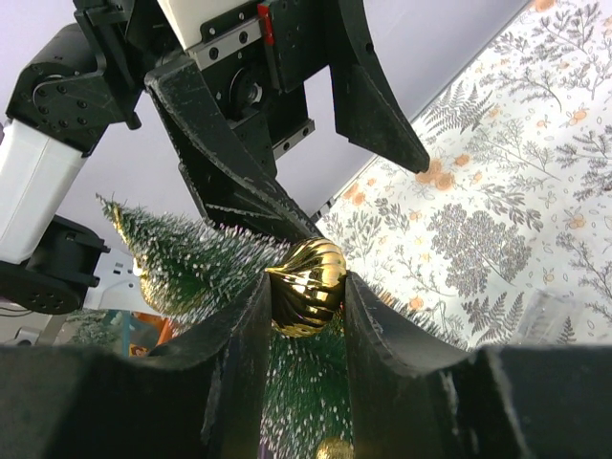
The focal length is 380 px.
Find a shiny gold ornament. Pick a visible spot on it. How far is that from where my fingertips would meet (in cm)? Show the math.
Where the fingertips would meet: at (305, 282), depth ~ 14.9 cm
Shiny gold ornament: at (309, 277), depth ~ 13.2 cm
Ahead = object depth - fingertip depth = 13.2 - 14.9 = -1.7 cm
Right of the fingertips ~ 0.2 cm
Down from the fingertips ~ -0.4 cm
Straight-line distance = sqrt(ahead**2 + right**2 + down**2) = sqrt((-1.7)**2 + 0.2**2 + (-0.4)**2) = 1.8 cm
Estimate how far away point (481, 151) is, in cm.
52.5
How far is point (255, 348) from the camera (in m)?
0.075
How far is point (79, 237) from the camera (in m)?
0.431
